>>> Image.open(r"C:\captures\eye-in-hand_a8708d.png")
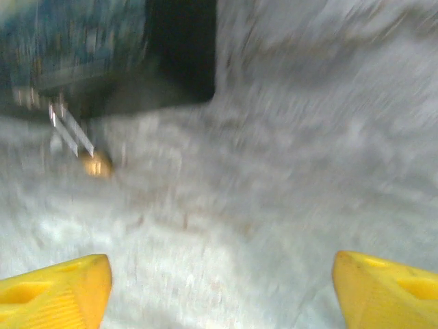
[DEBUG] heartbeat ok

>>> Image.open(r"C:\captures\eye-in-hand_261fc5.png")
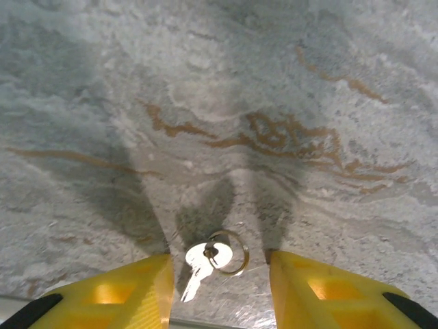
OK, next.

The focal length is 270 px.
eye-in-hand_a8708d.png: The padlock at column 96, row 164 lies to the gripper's left.
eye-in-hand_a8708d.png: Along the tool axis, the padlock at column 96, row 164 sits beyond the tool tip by 149 millimetres.
